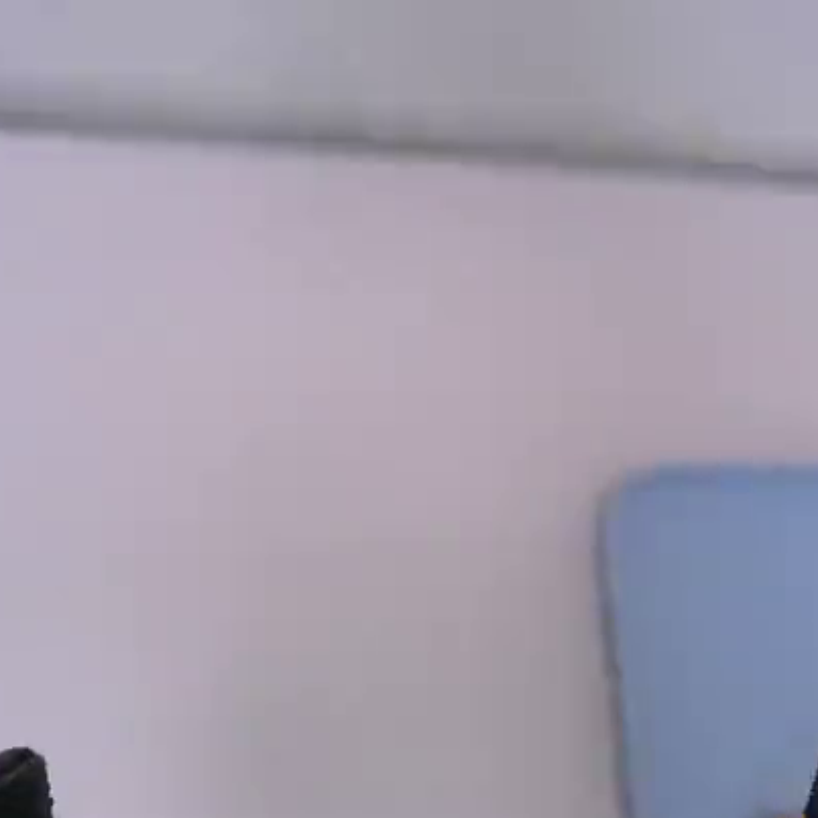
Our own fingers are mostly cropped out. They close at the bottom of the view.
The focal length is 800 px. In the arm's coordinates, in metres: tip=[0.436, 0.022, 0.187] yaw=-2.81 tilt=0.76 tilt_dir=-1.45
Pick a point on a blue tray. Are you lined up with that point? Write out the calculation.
Blue tray: pixel (796, 609)
Going straight down, the gripper lands at: (319, 750)
Offset right in the image ≈ 0.214 m
Offset up in the image ≈ 0.061 m
Image right, in the arm's axes = (cos(yaw), sin(yaw)) = (cos(-2.81), sin(-2.81)) = (-0.946, -0.326)
Image up, in the arm's axes = (-sin(yaw), cos(yaw)) = (0.326, -0.946)
Move = offset right × image right + offset up × image up = 0.214 × (-0.946, -0.326) + 0.061 × (0.326, -0.946) = (-0.183, -0.127) m
New position = tip + move = (0.436, 0.022) + (-0.183, -0.127) = (0.253, -0.105) m
Length of the move = √((-0.183)² + (-0.127)²) = 0.223 m
Lined up (within 0.02 m)? 0.223 ≥ 0.02, so no
